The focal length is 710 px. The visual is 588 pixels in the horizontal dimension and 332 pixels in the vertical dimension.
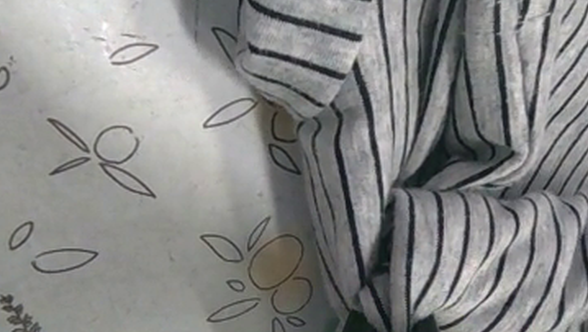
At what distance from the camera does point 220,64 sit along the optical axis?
0.410ft

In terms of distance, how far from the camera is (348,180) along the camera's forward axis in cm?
12.6

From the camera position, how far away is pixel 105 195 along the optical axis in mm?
121

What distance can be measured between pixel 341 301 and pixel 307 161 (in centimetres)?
2.9

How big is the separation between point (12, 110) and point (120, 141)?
0.016 meters

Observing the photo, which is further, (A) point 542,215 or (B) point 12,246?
(A) point 542,215

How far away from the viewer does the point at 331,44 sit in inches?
4.61

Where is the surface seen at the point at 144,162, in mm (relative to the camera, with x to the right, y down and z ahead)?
(-24, 0, 123)

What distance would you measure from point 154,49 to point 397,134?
0.044m

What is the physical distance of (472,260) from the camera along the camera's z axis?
0.132 metres

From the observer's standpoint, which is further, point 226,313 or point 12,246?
point 226,313

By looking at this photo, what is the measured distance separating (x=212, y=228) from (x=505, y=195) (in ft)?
0.209

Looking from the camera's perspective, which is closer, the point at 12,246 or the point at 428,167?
the point at 12,246

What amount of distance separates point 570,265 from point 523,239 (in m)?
0.017

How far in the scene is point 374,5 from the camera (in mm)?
122

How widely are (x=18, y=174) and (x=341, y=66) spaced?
2.06 inches

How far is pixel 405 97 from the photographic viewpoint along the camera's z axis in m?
0.131

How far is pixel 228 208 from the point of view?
134mm

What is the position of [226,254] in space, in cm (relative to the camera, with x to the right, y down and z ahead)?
(-1.2, 1.7, 13.7)

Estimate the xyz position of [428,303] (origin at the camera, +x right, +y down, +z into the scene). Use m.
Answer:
(0.025, 0.026, 0.129)

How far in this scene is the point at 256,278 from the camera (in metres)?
0.143
